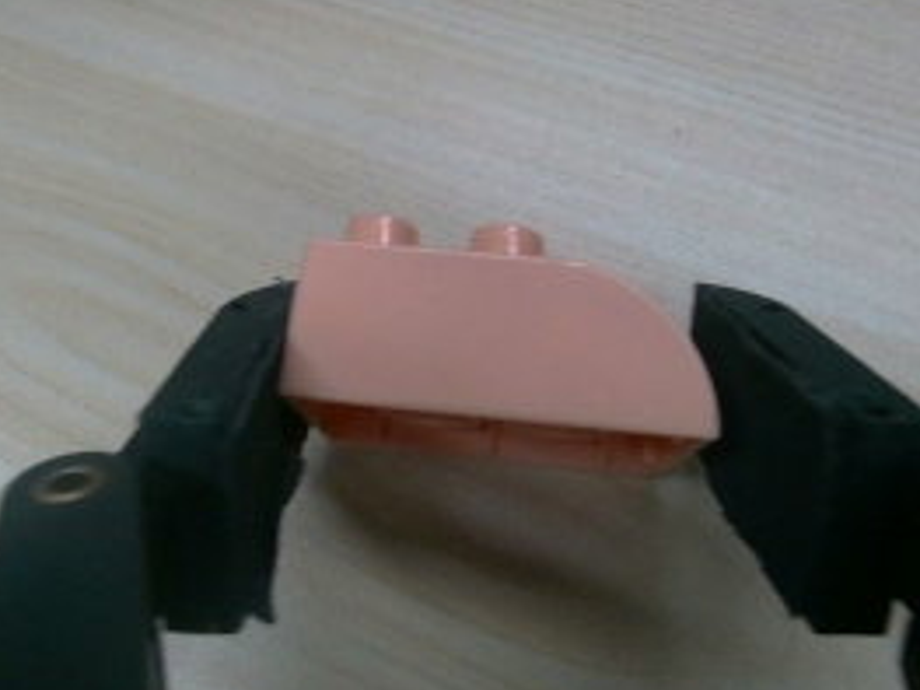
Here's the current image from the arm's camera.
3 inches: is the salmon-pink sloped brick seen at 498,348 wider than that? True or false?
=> False.
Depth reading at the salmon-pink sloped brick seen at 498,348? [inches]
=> 3.1 inches.
